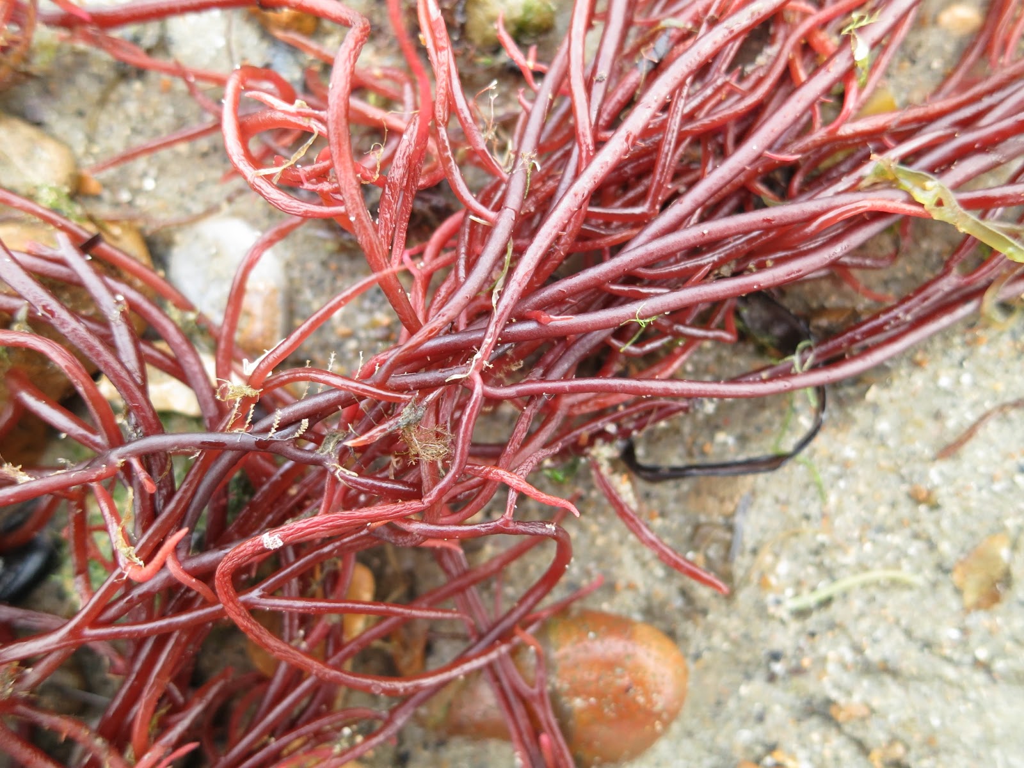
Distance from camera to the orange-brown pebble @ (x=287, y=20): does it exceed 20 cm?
No.
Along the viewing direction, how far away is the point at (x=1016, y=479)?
~8.5 cm.
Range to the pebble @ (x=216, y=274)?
~9.3 cm.
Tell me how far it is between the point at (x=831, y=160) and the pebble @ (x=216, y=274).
~6.9 cm.
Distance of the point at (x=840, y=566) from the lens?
~8.9 cm.
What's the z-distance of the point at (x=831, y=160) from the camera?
~8.2 cm.
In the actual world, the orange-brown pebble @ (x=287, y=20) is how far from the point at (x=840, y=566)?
~8.8 cm.
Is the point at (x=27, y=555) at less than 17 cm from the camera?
Yes.
